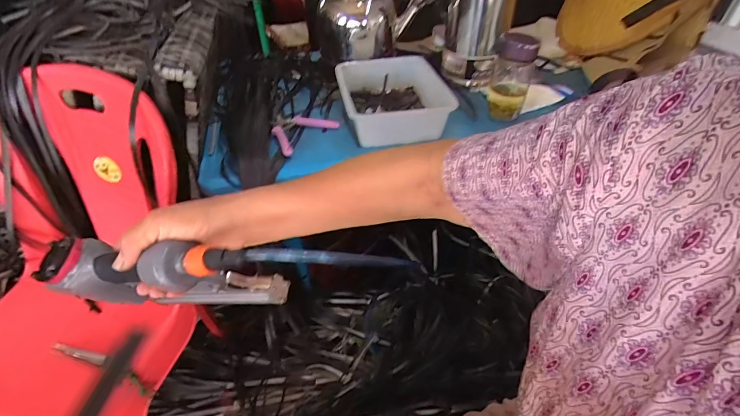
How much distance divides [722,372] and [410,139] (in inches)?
23.70

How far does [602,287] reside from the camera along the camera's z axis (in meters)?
0.225

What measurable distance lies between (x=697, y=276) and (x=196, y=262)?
1.144 feet

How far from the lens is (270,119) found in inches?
30.67

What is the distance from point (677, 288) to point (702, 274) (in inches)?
0.51

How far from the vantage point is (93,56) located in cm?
59.9

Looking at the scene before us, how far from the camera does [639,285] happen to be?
0.201 metres

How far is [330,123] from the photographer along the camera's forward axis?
76.0 cm

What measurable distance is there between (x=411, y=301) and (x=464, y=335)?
158 mm

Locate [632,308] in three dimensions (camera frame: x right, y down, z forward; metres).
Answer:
(0.148, 0.057, 0.203)

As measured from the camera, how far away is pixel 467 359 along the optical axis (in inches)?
31.35

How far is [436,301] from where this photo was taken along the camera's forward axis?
0.958 metres

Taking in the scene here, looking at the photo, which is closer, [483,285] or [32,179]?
[32,179]

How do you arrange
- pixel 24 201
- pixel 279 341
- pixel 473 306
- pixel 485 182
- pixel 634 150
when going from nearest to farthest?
1. pixel 634 150
2. pixel 485 182
3. pixel 24 201
4. pixel 279 341
5. pixel 473 306

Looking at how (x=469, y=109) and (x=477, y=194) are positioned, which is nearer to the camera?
(x=477, y=194)

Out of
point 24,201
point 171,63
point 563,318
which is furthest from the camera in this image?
point 24,201

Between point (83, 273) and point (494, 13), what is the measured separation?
84.5cm

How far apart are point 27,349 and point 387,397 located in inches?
25.29

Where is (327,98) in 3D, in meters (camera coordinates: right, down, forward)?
(-0.103, -0.264, 0.870)

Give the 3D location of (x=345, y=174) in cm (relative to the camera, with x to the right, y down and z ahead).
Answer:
(-2.5, -3.4, 37.2)

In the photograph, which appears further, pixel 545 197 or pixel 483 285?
pixel 483 285

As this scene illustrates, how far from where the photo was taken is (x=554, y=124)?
24.4cm

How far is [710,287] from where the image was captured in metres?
0.172
